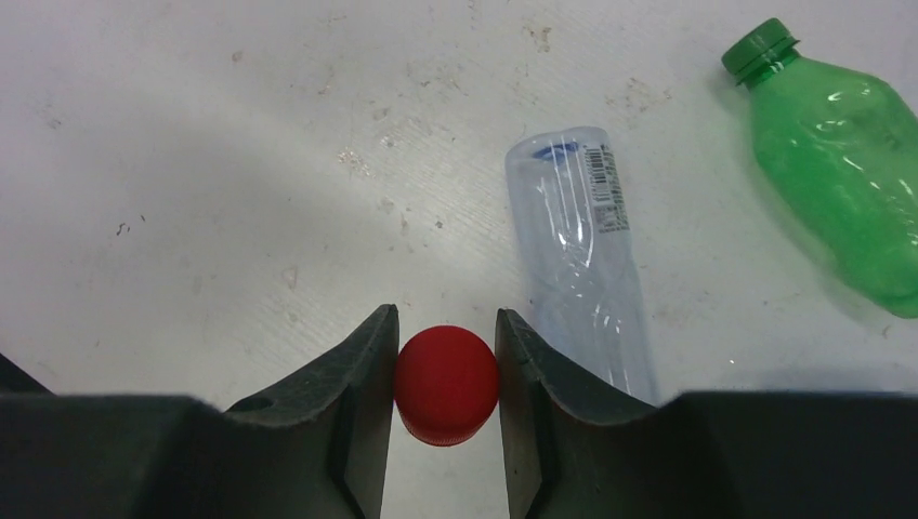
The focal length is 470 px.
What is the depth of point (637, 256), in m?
0.270
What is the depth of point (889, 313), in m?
0.240
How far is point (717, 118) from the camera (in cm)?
27.0
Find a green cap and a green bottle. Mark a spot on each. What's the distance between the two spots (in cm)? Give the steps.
Green cap: pixel (770, 40), depth ~ 23.1 cm
Green bottle: pixel (833, 119), depth ~ 22.0 cm
Offset in the image plane ~ 4.8 cm
Depth offset = 23.1 - 22.0 = 1.1 cm
Distance = sqrt(offset in the image plane**2 + depth offset**2) = sqrt(4.8**2 + 1.1**2) = 4.9 cm
